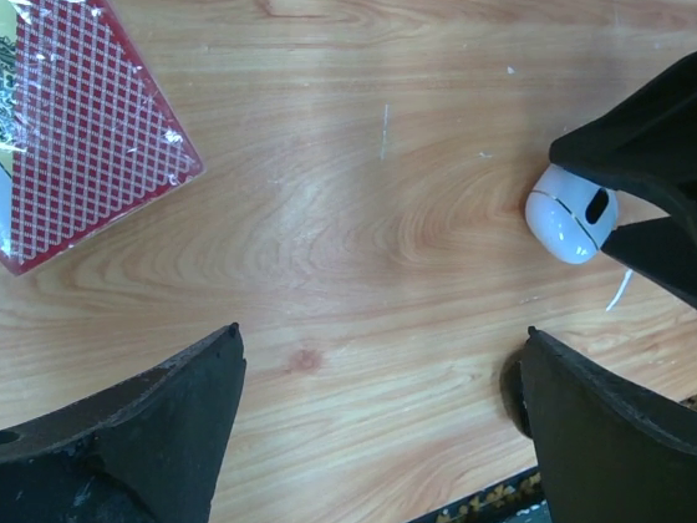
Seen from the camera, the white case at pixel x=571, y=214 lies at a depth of 255 mm.
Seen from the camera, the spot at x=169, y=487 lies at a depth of 99 mm.
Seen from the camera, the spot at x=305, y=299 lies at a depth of 231 mm.
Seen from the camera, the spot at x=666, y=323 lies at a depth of 355 mm.
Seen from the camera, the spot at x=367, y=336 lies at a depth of 250 mm.
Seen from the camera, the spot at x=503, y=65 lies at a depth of 243 mm.
